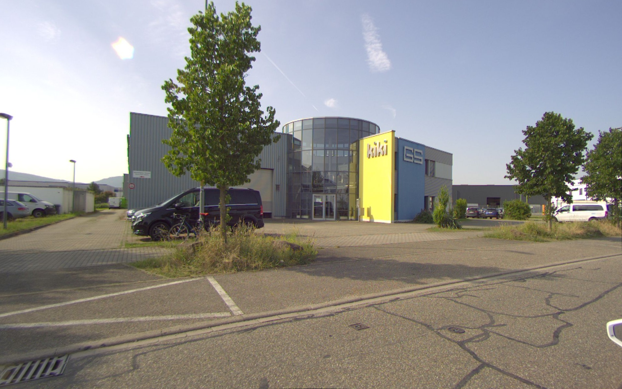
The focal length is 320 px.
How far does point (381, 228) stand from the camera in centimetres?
1650

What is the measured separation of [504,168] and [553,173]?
2.39 m

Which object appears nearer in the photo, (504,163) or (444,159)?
(504,163)

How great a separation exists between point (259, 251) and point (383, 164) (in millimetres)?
19845

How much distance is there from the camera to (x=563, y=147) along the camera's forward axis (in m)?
14.7

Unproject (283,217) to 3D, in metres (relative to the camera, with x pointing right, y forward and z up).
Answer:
(-2.68, 28.71, -1.75)

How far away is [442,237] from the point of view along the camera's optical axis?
13.0 m

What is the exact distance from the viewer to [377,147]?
2633 centimetres

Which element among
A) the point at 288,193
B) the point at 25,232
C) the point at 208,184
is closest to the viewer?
the point at 208,184

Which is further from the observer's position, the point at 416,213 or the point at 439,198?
the point at 416,213

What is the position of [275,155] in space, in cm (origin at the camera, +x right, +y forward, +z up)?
(-356, 3010, 377)

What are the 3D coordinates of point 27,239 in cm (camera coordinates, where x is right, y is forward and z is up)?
(-999, 1113, -142)

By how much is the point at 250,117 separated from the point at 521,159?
13910 millimetres

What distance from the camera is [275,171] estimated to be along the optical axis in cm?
3004

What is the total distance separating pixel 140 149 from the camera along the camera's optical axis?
80.3 feet

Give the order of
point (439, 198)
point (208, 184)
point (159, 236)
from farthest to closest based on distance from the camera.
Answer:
point (439, 198) → point (159, 236) → point (208, 184)

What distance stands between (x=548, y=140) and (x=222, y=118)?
48.4 ft

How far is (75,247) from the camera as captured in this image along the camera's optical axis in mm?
9053

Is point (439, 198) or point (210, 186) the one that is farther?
point (439, 198)

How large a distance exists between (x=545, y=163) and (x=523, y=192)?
1.67 m

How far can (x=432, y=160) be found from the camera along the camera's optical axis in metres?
31.6

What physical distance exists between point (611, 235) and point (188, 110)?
19.4 meters

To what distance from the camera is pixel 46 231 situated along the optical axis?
13927 millimetres
